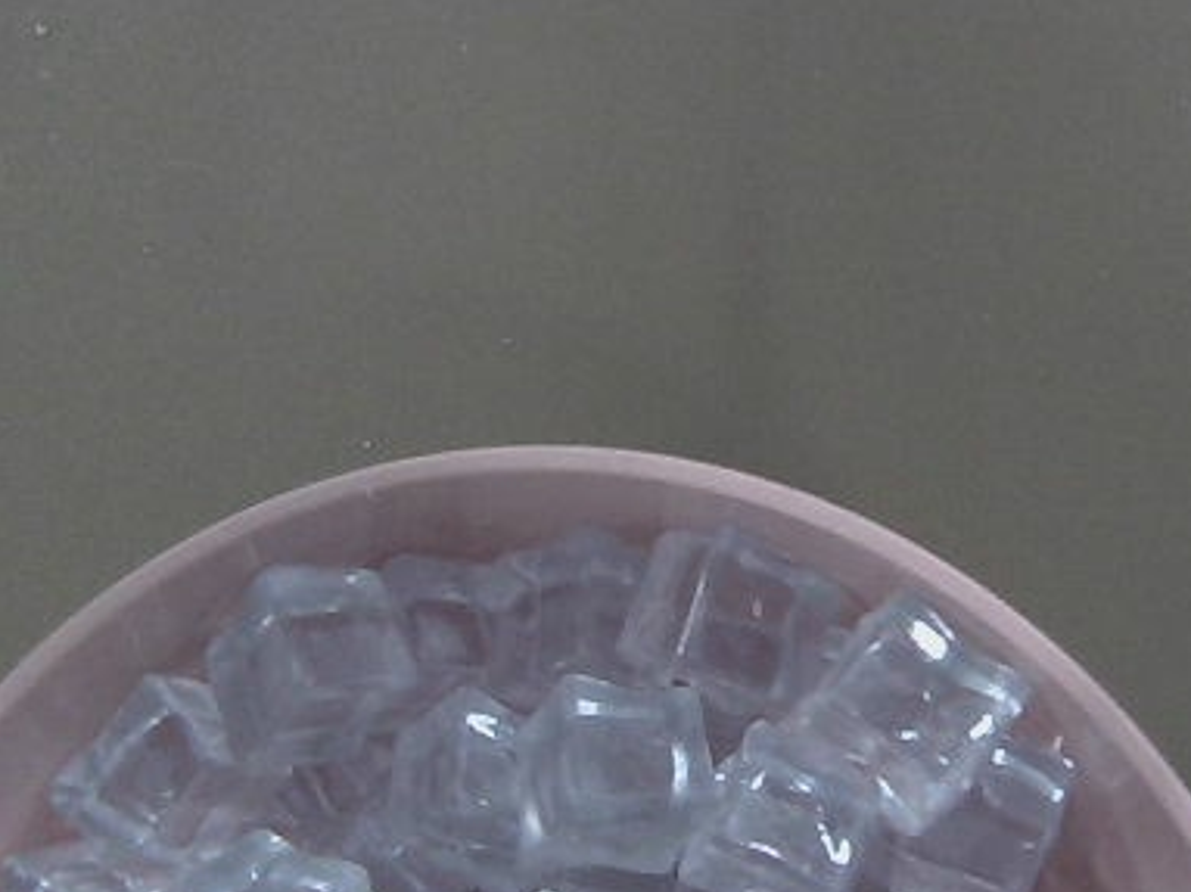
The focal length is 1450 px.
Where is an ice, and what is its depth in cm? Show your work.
Position in the image: (309, 669)
Opposite edges: (216, 689), (404, 633)
Span in the image = sqrt((404 - 216)^2 + (689 - 633)^2) = 196 px
True span ≈ 2.6 cm
Depth = focal length * true span / span in the image = 1450 * 2.6 / 196 = 19.2 cm
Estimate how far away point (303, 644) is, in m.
0.203
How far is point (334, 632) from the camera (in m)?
0.205
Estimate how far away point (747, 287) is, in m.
0.297
